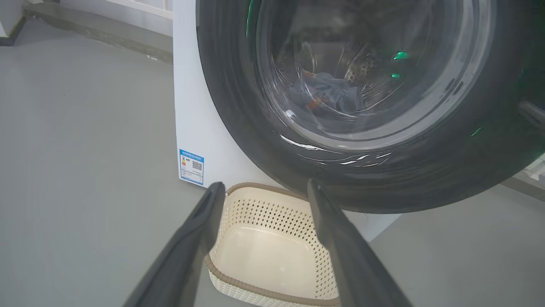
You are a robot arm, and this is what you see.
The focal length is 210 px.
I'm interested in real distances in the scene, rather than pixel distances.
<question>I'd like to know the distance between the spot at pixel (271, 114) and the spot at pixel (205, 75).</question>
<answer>5.0 inches</answer>
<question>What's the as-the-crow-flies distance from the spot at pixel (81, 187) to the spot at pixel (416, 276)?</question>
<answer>33.7 inches</answer>
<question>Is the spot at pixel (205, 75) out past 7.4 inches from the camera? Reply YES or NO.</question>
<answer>YES</answer>
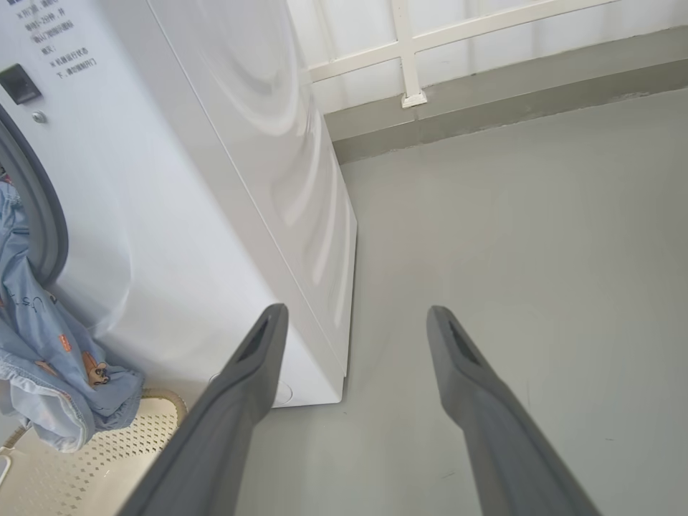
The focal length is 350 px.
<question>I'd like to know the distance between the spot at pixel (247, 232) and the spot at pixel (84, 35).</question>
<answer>6.0 inches</answer>
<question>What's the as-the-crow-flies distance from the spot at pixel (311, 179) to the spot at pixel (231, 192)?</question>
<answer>8.2 inches</answer>
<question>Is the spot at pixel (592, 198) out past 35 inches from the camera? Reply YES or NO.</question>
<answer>NO</answer>
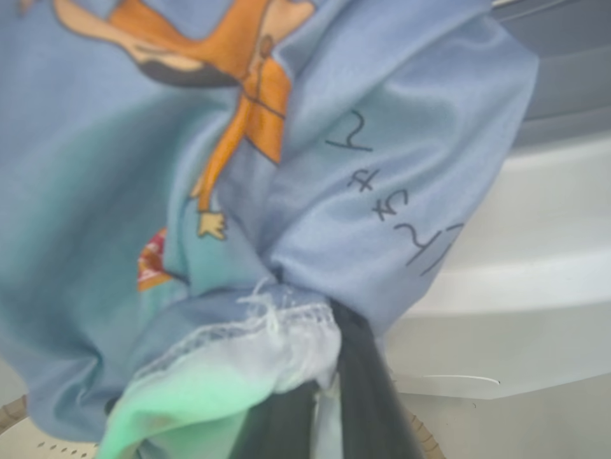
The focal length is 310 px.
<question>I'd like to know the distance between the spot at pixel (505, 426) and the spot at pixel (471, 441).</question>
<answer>1.9 inches</answer>
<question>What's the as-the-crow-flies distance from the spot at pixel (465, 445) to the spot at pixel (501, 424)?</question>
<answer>2.1 inches</answer>
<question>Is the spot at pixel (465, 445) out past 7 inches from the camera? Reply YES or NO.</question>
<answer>YES</answer>
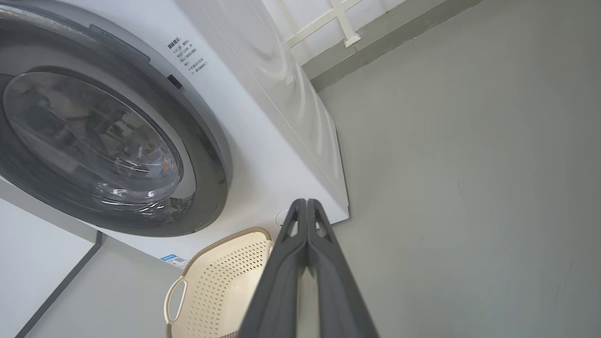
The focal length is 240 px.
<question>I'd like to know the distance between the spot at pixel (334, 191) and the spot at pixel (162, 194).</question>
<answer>13.9 inches</answer>
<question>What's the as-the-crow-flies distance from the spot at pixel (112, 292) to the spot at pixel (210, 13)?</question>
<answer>43.9 inches</answer>
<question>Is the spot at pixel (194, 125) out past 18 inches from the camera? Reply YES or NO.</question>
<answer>NO</answer>
